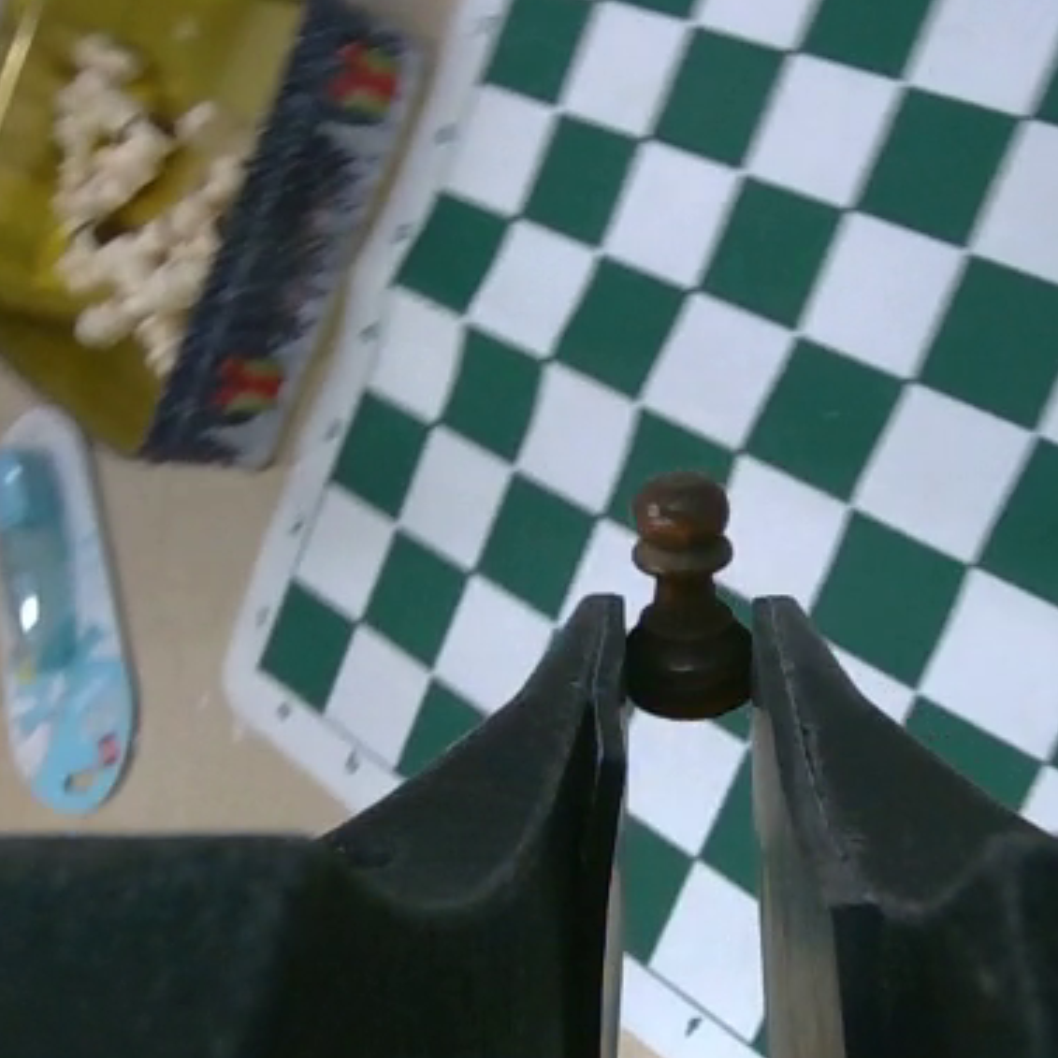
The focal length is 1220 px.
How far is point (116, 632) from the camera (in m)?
0.48
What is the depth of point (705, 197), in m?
0.36
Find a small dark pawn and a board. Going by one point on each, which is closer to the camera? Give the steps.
Small dark pawn: at (686, 646), depth: about 13.7 cm
Board: at (893, 192), depth: about 33.2 cm
Compare the depths: 13.7 < 33.2
Answer: small dark pawn
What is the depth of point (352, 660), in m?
0.42
